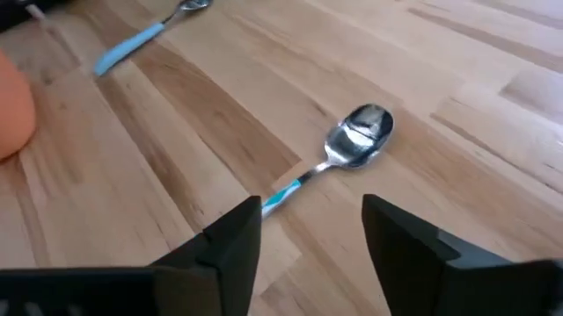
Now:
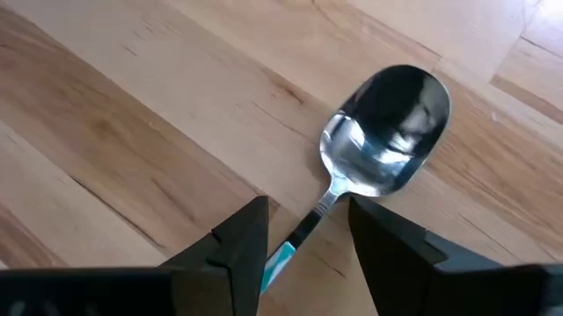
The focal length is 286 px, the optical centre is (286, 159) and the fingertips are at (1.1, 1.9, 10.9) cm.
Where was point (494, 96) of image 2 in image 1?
[431, 122]
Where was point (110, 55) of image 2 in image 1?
[231, 84]
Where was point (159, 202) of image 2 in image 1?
[239, 152]
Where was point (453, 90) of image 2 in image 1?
[406, 118]
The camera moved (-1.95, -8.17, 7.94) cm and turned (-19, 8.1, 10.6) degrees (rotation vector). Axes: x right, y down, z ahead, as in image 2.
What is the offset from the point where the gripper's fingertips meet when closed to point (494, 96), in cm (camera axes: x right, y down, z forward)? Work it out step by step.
Match in image 1: (431, 122)
Lens distortion: small
Corrected for the turn = (431, 122) rotated by (19, -8.1, -10.6) degrees = (378, -2)
Disparity in x = 378 − 494 = -116 px
Pixels from centre = 378 − 286 = 92 px
Depth = (focal length × move right − pixels from centre × move ahead) ÷ disparity = (286 × (-1.95) − 92 × 7.94) ÷ (-116) = (-557.7 − 730.48) ÷ (-116) = -1288.18 ÷ (-116) = 11.1 cm
Right of the camera = (x − centre x) × depth ÷ focal length = (494 − 286) × 11.1 ÷ 286 = 8.1 cm
Down from the camera = (y − centre y) × depth ÷ focal length = (96 − 159) × 11.1 ÷ 286 = -2.4 cm
Offset = (right, down, depth) − fingertips = (8.1, -2.4, 11.1) − (1.1, 1.9, 10.9) = (7.0, -4.3, 0.2) cm
Would closing now pinch that exact spot? no
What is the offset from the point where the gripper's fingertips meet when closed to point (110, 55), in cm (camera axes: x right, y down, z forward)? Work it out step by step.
Match in image 1: (231, 84)
Lens distortion: small
Corrected for the turn = (231, 84) rotated by (19, -8.1, -10.6) degrees = (149, -19)
Disparity in y = -19 − 55 = -74 px
Pixels from centre = -19 − 159 = -178 px
Depth = (focal length × move down − pixels from centre × move ahead) ÷ disparity = (286 × (-8.17) − (-178) × 7.94) ÷ (-74) = (-2336.62 − (-1413.32)) ÷ (-74) = -923.3 ÷ (-74) = 12.5 cm
Right of the camera = (x − centre x) × depth ÷ focal length = (110 − 286) × 12.5 ÷ 286 = -7.7 cm
Down from the camera = (y − centre y) × depth ÷ focal length = (55 − 159) × 12.5 ÷ 286 = -4.5 cm
Offset = (right, down, depth) − fingertips = (-7.7, -4.5, 12.5) − (1.1, 1.9, 10.9) = (-8.8, -6.4, 1.6) cm
Would closing now pinch that exact spot? no
